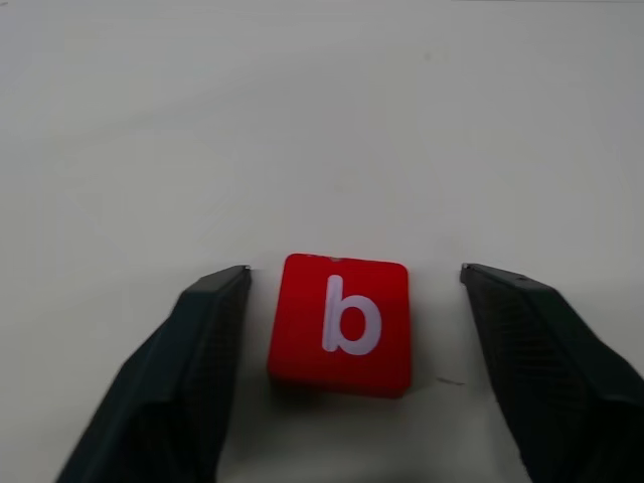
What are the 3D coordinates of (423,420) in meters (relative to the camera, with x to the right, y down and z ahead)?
(0.024, 0.041, 0.090)

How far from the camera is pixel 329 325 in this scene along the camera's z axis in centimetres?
8.8

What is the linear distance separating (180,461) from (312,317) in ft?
0.125

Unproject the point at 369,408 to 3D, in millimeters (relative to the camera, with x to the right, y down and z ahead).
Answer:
(12, 39, 92)

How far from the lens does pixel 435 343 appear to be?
100mm

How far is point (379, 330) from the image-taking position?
0.088m

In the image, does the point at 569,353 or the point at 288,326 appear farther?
the point at 288,326

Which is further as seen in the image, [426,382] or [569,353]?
[426,382]

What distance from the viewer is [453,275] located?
0.108 m

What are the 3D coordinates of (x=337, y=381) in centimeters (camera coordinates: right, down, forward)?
(0.4, 2.9, 8.3)

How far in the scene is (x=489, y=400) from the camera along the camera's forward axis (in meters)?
0.091

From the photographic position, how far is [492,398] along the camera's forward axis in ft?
0.301

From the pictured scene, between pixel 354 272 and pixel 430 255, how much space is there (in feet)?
0.090

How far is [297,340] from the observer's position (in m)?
0.087

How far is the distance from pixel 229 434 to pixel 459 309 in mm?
64

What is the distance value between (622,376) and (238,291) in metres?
0.068

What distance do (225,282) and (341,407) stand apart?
1.59 inches

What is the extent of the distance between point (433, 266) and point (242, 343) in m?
0.055

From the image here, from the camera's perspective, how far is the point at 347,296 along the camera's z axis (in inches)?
3.62

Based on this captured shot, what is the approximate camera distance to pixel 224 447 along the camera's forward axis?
0.278 feet
